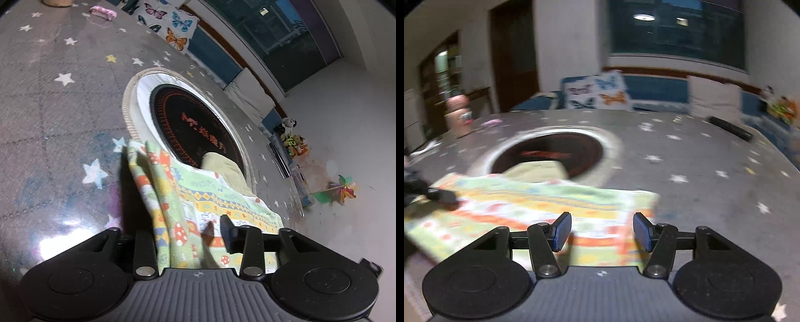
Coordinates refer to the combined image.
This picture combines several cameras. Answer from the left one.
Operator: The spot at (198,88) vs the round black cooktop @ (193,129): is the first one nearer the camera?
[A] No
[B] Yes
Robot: A
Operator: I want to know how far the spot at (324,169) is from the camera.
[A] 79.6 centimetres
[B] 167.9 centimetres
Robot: B
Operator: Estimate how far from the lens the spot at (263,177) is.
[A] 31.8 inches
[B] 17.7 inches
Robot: B
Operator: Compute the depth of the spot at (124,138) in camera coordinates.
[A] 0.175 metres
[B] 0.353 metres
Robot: A
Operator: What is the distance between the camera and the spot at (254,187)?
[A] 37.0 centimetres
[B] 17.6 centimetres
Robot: A
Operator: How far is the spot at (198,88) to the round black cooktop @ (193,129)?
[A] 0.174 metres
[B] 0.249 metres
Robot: A
